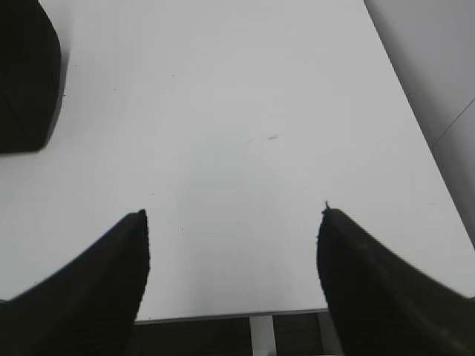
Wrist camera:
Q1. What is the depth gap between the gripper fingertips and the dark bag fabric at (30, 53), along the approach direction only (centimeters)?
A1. I'd say 27 cm.

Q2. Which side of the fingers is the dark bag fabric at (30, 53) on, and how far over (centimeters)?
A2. Around 19 cm to the left.

